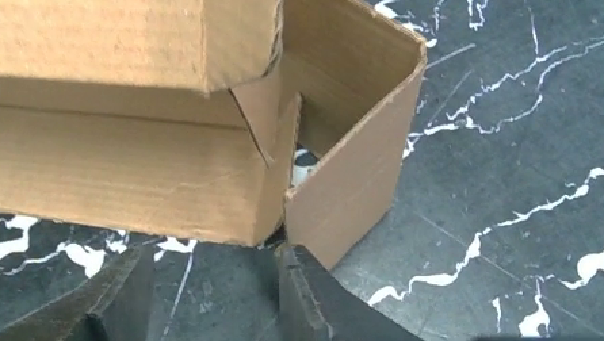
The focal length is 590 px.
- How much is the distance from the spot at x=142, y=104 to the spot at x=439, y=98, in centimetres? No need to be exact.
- It's about 12 cm.
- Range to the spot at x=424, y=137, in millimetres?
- I'd estimate 231 mm.
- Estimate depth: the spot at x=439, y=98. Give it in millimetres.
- Roughly 237 mm from the viewpoint.
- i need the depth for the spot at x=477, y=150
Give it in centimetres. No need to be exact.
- Depth: 23 cm.
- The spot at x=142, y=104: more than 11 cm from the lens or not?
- yes
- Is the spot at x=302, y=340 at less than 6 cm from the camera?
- no
